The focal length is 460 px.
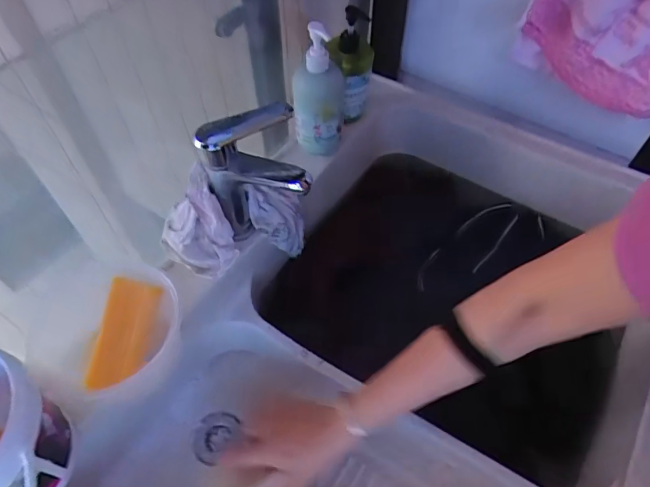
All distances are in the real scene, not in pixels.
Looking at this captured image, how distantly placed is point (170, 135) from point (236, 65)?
16.4 cm

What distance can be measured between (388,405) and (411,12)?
618 mm

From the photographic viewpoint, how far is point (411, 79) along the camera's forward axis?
852 millimetres

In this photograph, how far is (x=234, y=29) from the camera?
2.362 feet

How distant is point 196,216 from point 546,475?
522 millimetres

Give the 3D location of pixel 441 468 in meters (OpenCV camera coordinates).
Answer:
(0.129, 0.248, 0.509)

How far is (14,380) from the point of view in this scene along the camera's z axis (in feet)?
1.23

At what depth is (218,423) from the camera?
0.60 metres

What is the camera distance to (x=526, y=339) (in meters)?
0.40

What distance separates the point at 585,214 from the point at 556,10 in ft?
1.01

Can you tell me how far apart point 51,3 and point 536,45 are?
2.204ft

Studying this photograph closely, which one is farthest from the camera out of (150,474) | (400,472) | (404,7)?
(404,7)

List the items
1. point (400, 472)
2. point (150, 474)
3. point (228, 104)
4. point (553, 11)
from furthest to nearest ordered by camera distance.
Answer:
point (228, 104) → point (553, 11) → point (150, 474) → point (400, 472)

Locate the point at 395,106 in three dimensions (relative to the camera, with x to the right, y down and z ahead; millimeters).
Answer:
(119, -232, 777)

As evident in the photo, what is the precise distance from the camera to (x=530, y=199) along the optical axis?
76.4 cm

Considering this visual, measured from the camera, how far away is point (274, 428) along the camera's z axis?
0.50 m

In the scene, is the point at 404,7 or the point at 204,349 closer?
the point at 204,349

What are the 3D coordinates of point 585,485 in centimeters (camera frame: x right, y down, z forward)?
(31.0, 28.8, 54.8)

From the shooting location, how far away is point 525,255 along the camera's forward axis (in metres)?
0.73

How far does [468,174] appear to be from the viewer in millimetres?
794

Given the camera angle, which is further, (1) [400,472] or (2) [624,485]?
(1) [400,472]

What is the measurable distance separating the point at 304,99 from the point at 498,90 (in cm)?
32.5

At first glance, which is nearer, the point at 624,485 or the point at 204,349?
the point at 624,485
